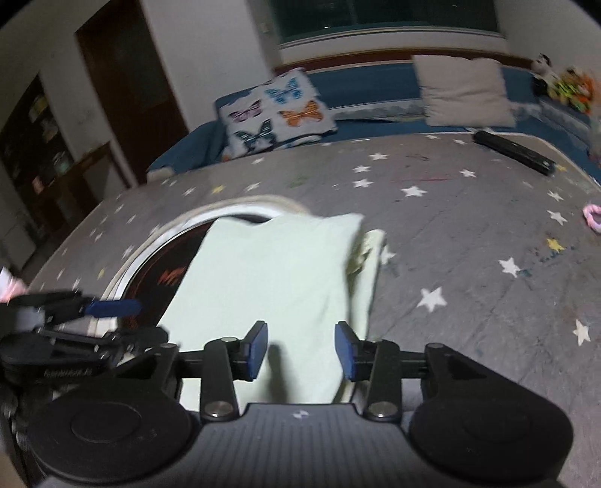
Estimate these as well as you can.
The image puts pixel [387, 310] at a depth of 0.21 meters.
Pixel [257, 133] has a depth from the camera of 1.43 meters.
The distance between the lens and pixel [301, 143] is 1.45 meters.
Depth comparison of pixel [232, 144] and pixel [244, 190]: the farther is pixel [232, 144].
Taking depth into account, pixel [301, 143] and pixel [257, 133] are 0.25 meters apart.
From pixel [244, 190] to pixel [228, 91] it is 1.79 meters.
